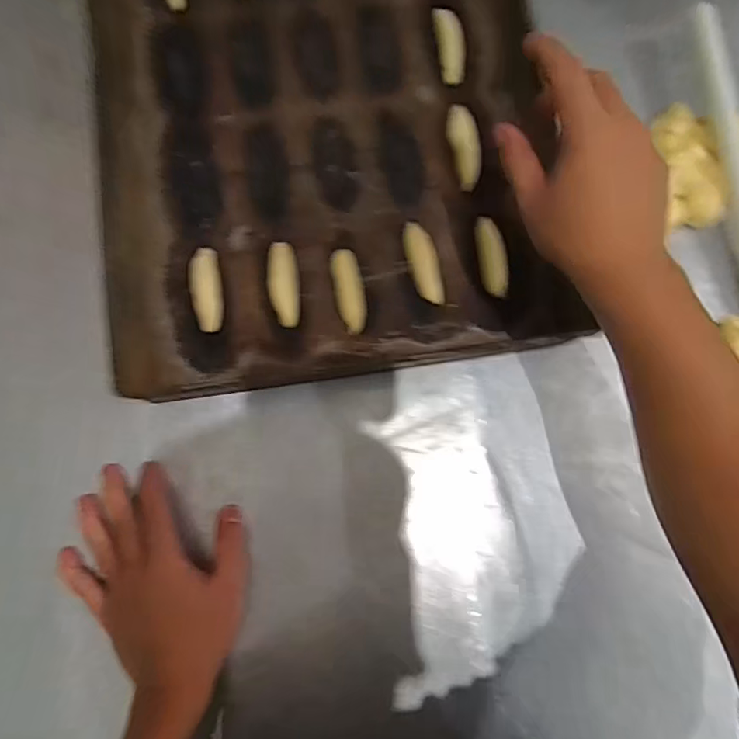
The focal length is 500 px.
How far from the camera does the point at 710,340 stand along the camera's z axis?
262 millimetres

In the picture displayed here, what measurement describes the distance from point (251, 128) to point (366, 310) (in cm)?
20.1

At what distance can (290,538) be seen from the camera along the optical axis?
1.301 ft

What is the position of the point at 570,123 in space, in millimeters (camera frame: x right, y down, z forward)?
(109, -134, 271)

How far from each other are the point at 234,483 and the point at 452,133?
35.5cm

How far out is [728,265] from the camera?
44.3 centimetres

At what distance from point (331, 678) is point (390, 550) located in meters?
0.102

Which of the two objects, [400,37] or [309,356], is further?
[400,37]

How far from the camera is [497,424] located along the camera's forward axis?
1.363ft

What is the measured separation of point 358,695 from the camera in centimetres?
37.7

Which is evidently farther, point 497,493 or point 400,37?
point 400,37

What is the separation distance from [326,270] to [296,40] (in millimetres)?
227

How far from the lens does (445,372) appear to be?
42.4 cm

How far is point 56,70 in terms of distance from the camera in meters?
0.484

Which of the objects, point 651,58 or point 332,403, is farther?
point 651,58

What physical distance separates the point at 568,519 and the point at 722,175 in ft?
1.069

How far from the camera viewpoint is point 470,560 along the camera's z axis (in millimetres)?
398

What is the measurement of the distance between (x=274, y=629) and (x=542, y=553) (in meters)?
0.217

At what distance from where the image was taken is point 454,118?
0.445 metres

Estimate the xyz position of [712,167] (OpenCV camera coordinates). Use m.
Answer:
(0.299, -0.176, 0.435)

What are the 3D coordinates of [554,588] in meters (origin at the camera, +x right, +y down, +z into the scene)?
(0.147, 0.173, 0.396)
